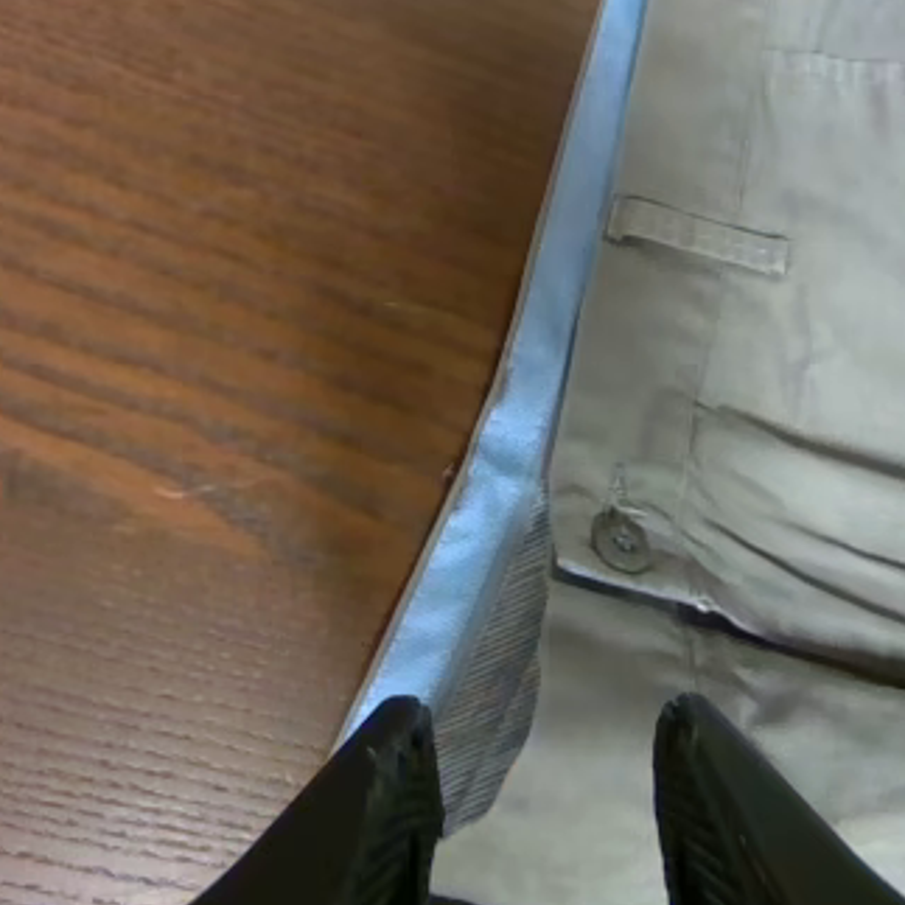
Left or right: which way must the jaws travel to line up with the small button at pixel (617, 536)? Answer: right
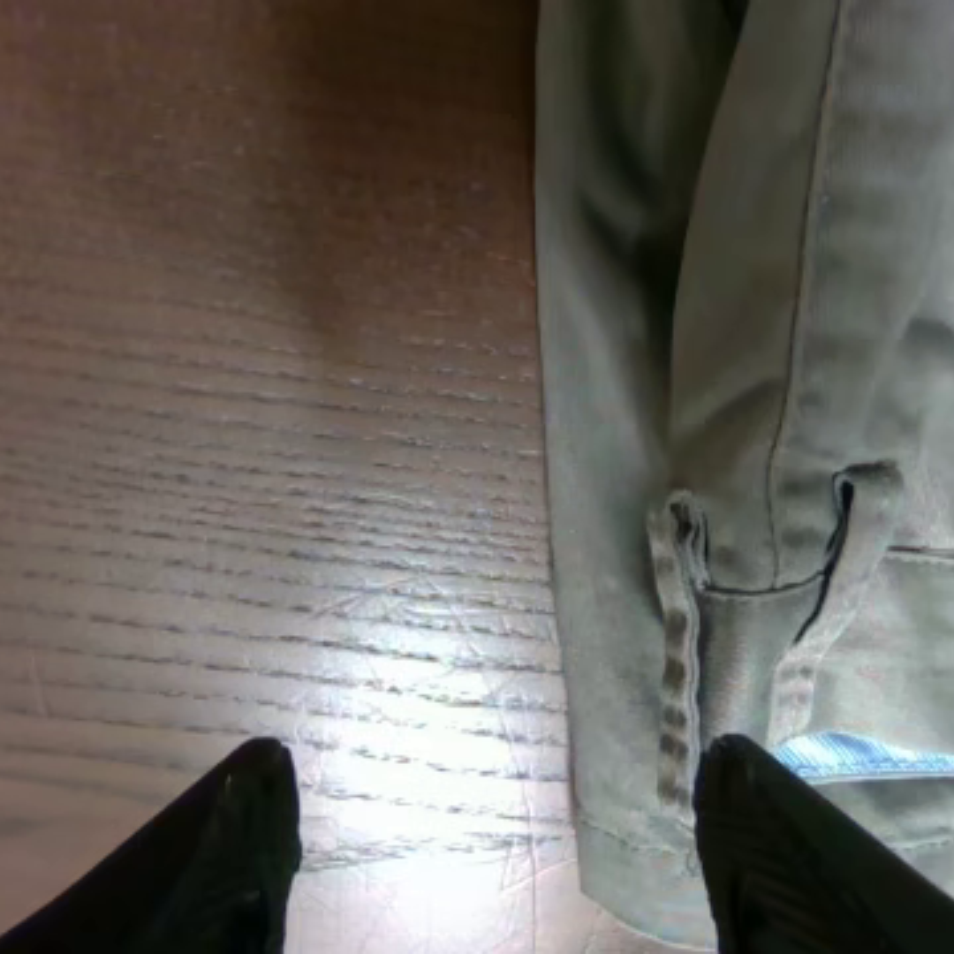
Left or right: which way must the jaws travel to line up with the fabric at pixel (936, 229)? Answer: right
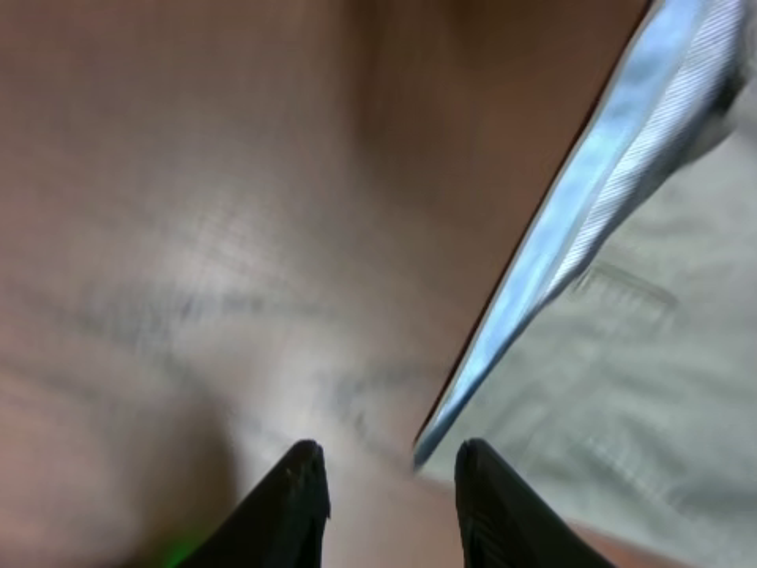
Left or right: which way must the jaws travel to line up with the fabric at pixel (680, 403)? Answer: right
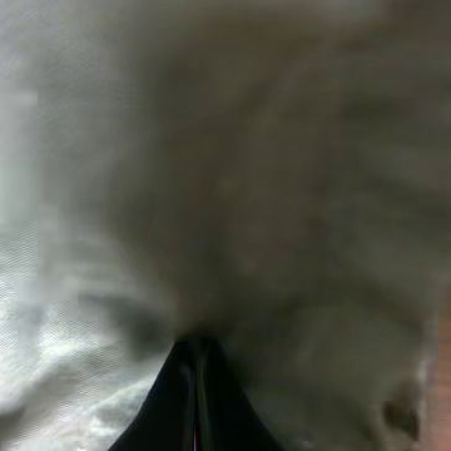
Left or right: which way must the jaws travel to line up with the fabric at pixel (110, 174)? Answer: left
